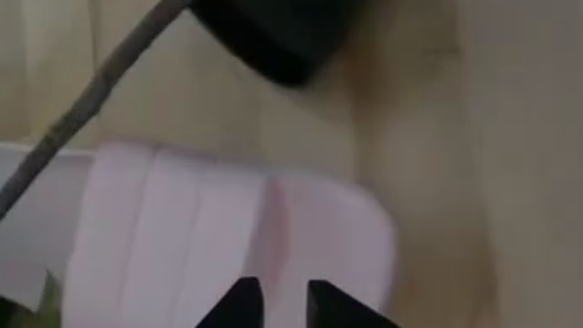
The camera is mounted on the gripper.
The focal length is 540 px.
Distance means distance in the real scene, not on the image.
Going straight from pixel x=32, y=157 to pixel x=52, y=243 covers 6.5 cm.
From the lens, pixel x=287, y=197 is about 22.2 cm away.
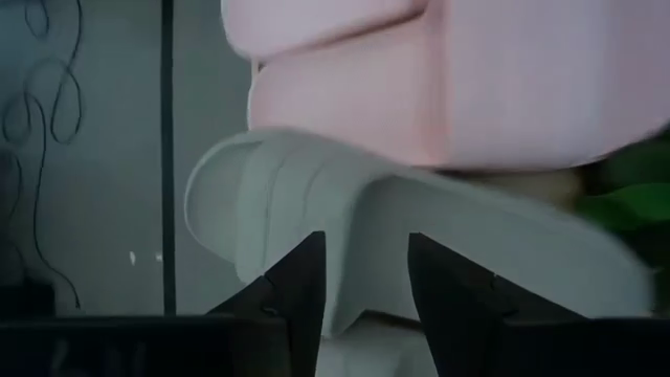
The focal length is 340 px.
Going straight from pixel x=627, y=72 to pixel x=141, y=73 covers 194.2 cm.
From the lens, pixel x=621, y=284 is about 16.9 cm away.
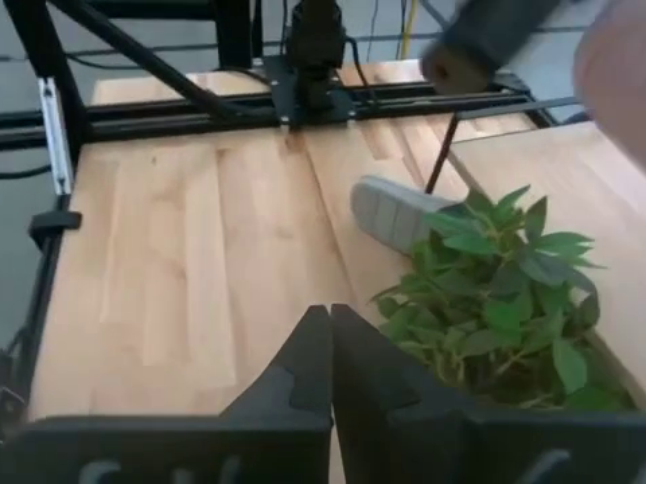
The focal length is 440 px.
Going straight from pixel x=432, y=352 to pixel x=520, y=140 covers 24.6 cm.
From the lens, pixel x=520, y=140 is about 45.9 cm away.
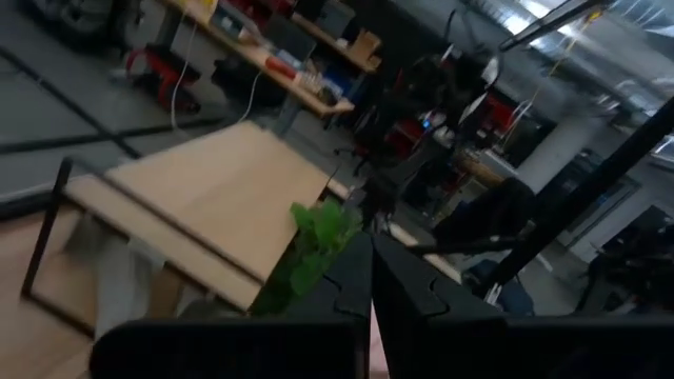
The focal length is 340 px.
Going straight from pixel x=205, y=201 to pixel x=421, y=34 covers 509.0 cm.
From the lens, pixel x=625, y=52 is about 369.1 cm away.
